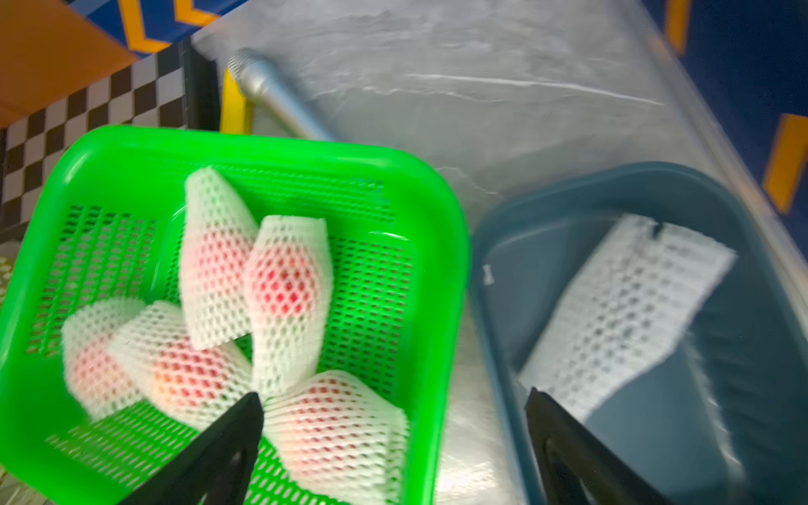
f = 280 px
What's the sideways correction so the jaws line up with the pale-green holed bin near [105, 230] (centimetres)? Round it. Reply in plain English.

The left-right offset of the pale-green holed bin near [105, 230] with respect to the end effector is 30 centimetres to the left.

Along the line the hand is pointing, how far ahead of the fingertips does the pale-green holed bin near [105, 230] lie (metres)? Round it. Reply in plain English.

Measured along the approach axis, the fingertips are short of the pale-green holed bin near [105, 230] by 0.20 metres.

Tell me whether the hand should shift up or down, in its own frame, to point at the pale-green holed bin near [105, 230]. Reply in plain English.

For pointing at the pale-green holed bin near [105, 230], the required vertical shift in the tool frame is down.

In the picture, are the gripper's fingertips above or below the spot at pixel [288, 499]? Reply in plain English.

The gripper's fingertips appear above the spot at pixel [288, 499] in the picture.

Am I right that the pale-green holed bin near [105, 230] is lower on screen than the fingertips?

No.

